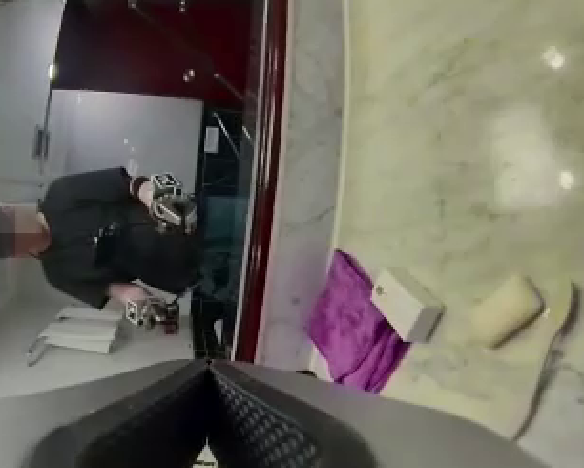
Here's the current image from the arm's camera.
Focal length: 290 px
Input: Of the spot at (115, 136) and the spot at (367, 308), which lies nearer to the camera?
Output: spot at (367, 308)
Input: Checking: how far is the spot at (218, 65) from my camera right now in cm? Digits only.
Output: 154.9
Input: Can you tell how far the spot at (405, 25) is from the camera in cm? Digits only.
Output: 29.9
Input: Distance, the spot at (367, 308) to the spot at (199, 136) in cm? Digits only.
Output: 230.5
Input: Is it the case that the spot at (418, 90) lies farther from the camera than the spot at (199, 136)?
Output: nope
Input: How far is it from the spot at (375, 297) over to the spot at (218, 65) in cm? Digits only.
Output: 172.3
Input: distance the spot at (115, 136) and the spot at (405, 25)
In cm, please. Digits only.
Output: 236.0
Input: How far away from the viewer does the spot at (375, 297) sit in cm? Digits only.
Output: 31.1
